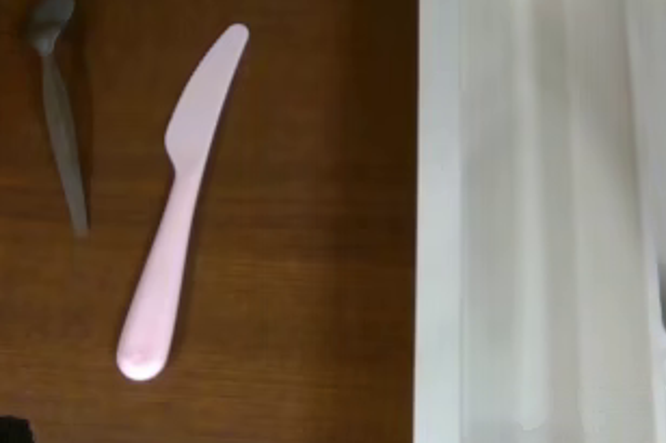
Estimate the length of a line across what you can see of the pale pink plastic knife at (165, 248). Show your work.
True span ≈ 16.4 cm
Endpoints: (133, 379), (218, 39)
Span in the image = √((218 − 133)² + (379 − 39)²) = 350 px
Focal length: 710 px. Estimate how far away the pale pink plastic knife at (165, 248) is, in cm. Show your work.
Depth = focal length × true span / span in the image = 710 × 16.4 / 350 = 33.3 cm
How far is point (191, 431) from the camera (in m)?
0.298
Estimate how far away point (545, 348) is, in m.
0.311
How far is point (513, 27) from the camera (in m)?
0.352
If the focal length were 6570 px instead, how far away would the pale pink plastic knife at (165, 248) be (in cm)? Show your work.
Depth = focal length × true span / span in the image = 6570 × 16.4 / 350 = 307.9 cm
